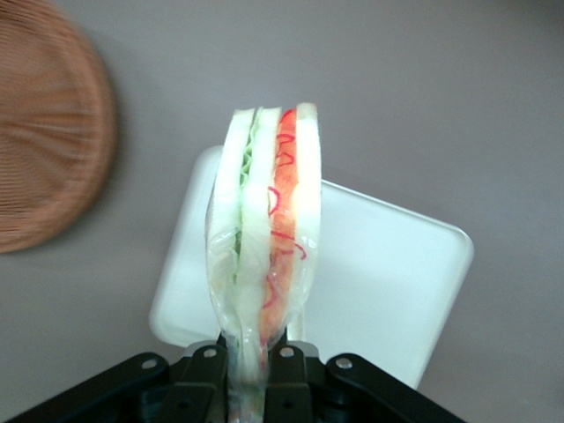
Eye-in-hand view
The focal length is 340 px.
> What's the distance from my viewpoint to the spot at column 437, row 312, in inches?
~18.8 in
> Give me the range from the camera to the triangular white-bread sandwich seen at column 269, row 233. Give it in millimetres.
~134 mm
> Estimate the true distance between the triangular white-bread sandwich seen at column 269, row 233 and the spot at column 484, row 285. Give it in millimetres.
~457 mm
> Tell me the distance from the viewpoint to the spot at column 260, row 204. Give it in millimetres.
~137 mm
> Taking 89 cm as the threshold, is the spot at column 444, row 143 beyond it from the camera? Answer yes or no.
no
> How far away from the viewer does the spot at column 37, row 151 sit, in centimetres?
~39.5 cm
